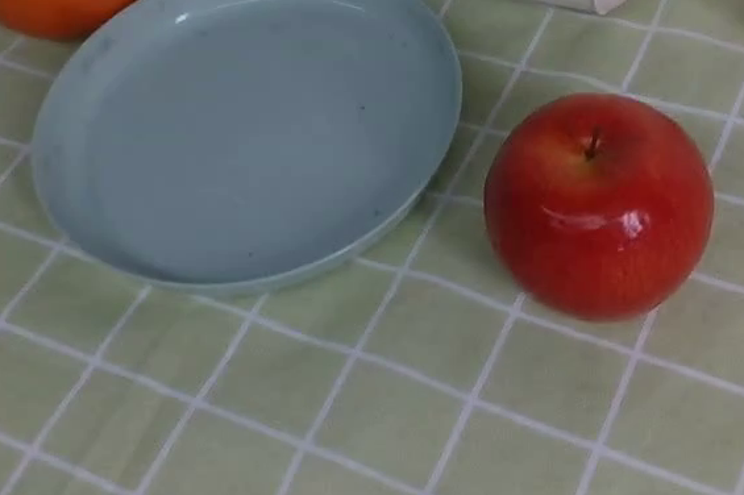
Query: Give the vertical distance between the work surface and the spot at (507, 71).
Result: roughly 0.0 cm
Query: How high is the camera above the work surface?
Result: roughly 38.9 cm
